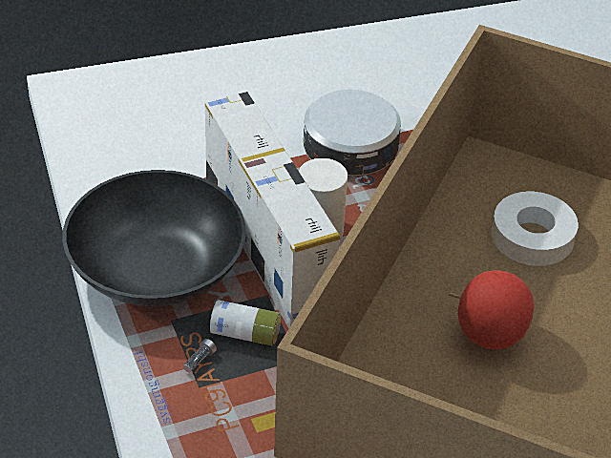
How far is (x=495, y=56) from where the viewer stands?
117.9 centimetres

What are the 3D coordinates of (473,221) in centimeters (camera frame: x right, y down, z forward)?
(14.2, -0.6, 116.9)

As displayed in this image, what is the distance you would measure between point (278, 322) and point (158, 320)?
96 millimetres

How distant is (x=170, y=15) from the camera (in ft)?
8.268

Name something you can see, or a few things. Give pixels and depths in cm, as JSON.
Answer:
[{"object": "bolt", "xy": [200, 354], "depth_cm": 104.7}, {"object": "box", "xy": [269, 202], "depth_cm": 104.8}]

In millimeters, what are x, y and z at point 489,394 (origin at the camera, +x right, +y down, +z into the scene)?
(138, 124, 1037)

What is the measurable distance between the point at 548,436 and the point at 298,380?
209mm

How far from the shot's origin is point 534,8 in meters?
1.399

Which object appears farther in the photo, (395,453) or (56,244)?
(56,244)

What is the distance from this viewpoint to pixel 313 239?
1.022 metres

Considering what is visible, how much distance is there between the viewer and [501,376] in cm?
105.0

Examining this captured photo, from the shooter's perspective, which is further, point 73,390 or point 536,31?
point 73,390

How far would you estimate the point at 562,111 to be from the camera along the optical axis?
118.6 centimetres

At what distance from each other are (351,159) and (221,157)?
0.125 meters

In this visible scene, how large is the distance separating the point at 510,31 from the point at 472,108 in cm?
17.8

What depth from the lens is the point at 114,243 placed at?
1.133 m

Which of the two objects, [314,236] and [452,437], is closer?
[452,437]

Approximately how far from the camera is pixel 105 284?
3.585 feet
